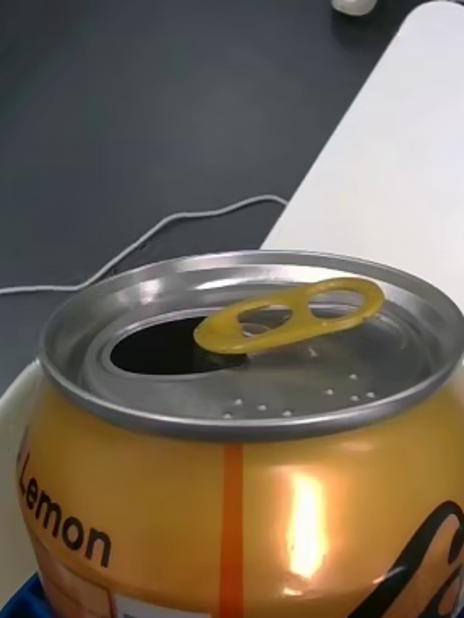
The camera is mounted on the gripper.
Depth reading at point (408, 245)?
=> 0.55 m
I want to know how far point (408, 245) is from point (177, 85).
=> 1.10 m
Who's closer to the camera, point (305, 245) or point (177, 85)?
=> Point (305, 245)
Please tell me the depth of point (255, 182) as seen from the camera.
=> 1.43 m
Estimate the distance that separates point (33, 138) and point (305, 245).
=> 1.11 m
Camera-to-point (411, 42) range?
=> 0.61 m
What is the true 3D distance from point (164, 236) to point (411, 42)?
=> 0.85 m
